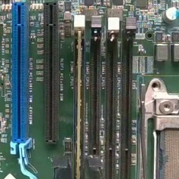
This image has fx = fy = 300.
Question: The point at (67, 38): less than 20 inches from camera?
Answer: Yes.

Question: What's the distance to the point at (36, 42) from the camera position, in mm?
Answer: 192 millimetres.

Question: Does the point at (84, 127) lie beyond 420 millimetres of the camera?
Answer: No.

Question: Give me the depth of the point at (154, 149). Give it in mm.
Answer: 199 millimetres.

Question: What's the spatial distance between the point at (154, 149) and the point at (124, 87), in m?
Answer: 0.043 metres.

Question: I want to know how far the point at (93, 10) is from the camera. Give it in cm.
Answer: 18.7 centimetres.

